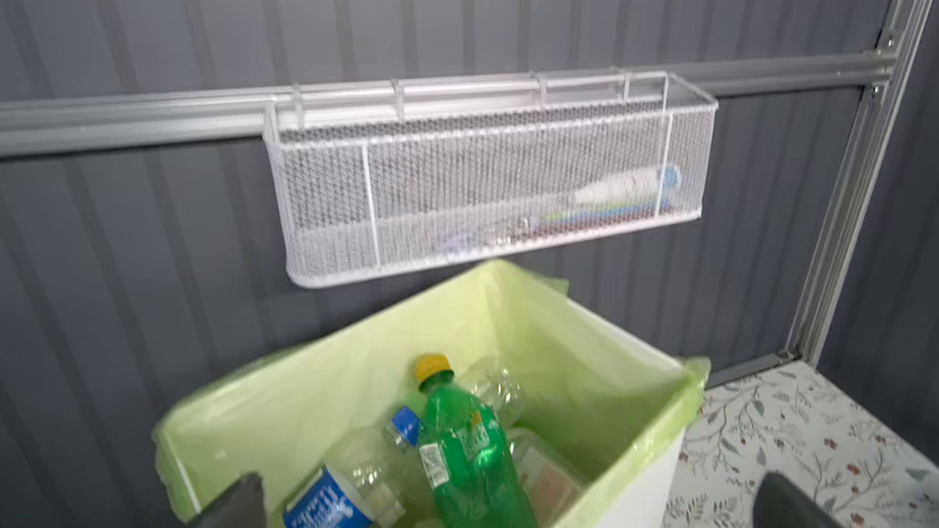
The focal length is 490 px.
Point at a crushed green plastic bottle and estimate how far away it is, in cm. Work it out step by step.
Pixel: (464, 449)
Edges: (428, 480), (510, 454)
Size in pixels = sqrt((510 - 428)^2 + (480 - 454)^2) = 86 px
Actual size: about 6.3 cm
Distance from the camera = focal length * actual size / size in pixels = 490 * 6.3 / 86 = 35.9 cm
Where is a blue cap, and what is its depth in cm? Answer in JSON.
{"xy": [406, 421], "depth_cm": 41.4}
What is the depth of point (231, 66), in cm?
41.1
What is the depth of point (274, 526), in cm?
36.2
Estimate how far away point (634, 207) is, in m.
0.478
